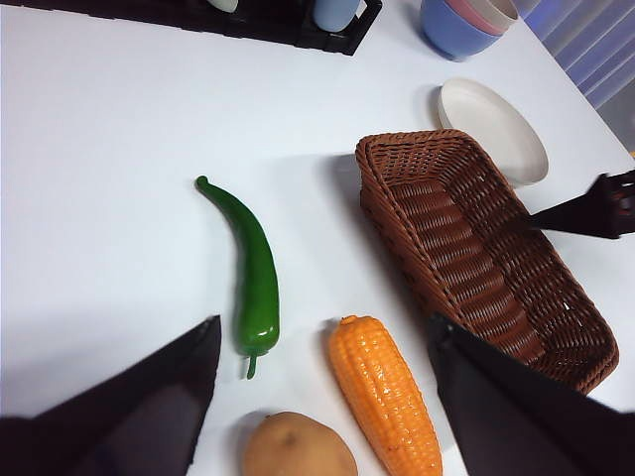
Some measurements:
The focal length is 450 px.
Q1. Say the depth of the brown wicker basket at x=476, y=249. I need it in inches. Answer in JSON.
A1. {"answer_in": 20}

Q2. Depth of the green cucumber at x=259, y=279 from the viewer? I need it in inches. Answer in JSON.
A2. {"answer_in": 14}

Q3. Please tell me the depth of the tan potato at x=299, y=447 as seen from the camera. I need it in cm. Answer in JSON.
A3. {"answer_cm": 26}

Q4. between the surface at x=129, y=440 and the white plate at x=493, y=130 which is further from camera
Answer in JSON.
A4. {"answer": "white plate at x=493, y=130"}

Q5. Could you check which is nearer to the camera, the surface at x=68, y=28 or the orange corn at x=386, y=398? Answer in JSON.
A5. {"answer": "orange corn at x=386, y=398"}

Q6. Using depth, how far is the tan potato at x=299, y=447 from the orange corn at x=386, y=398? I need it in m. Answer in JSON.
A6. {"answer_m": 0.08}

